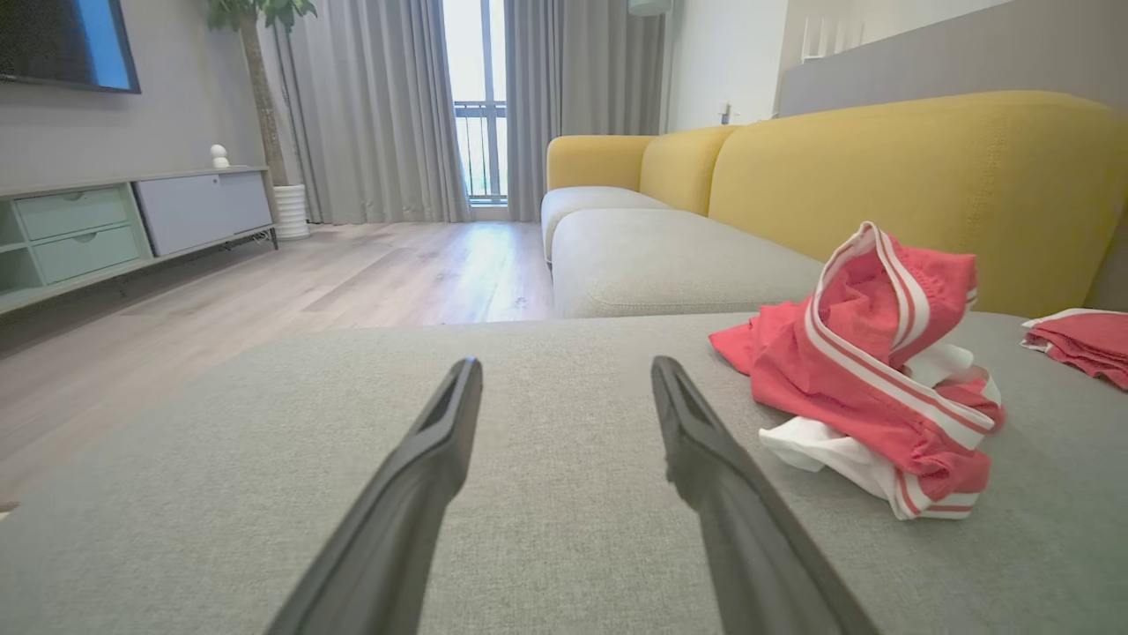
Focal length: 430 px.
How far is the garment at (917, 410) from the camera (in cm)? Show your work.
True size: about 14.8 cm
Endpoints: (819, 277), (978, 493)
Size in the image = sqrt((978 - 819)^2 + (493 - 277)^2) = 268 px
Depth = focal length * true size / size in the image = 430 * 14.8 / 268 = 23.7 cm
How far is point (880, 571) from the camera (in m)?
0.210
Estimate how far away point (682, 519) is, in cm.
23.7
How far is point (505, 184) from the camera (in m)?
3.733
